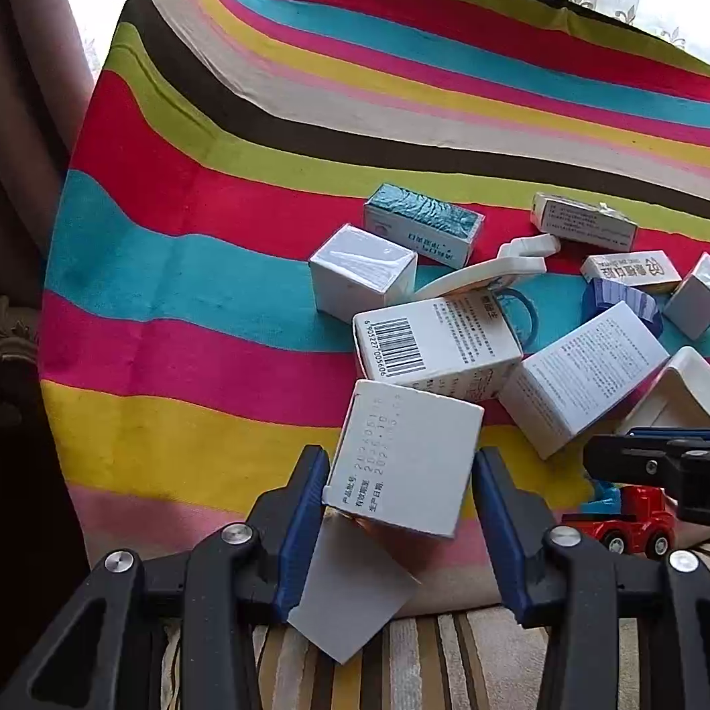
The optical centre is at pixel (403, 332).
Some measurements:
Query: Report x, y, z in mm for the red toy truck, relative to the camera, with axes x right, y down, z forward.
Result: 102, 75, 138
